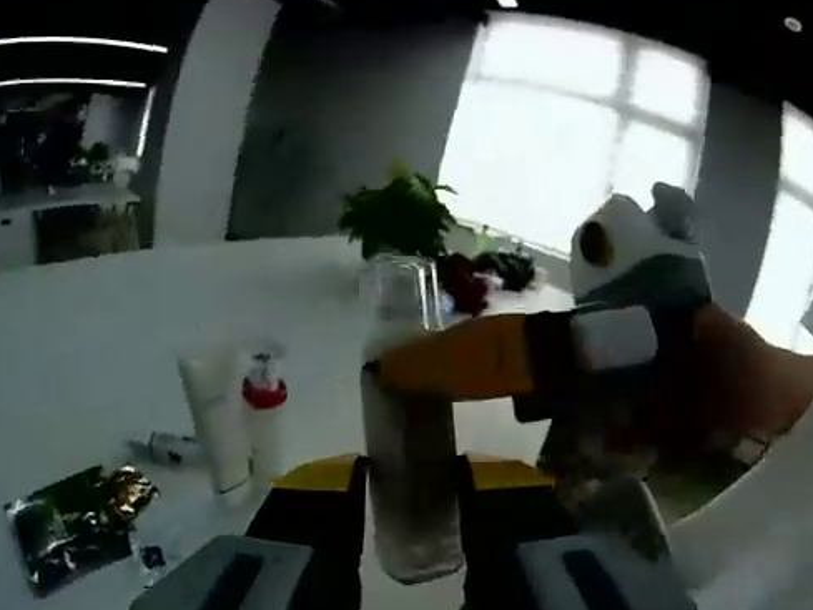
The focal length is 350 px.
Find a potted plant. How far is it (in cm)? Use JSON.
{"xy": [401, 216], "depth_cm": 98.6}
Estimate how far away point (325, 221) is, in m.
2.857
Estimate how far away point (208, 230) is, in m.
2.567
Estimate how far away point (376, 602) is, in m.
0.229
